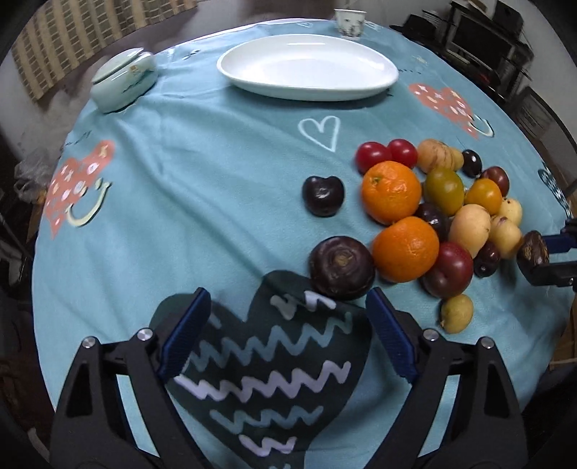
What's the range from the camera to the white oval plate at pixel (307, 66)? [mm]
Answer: About 270 mm.
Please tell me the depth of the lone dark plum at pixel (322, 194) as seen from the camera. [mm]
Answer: About 151 mm.
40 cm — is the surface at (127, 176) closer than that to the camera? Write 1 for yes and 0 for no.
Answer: 1
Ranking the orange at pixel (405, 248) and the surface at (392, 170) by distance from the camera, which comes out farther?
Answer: The surface at (392, 170).
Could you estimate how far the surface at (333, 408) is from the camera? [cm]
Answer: About 9.9 cm.
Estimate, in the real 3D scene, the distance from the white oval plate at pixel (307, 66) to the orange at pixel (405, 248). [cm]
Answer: About 30.3 cm.
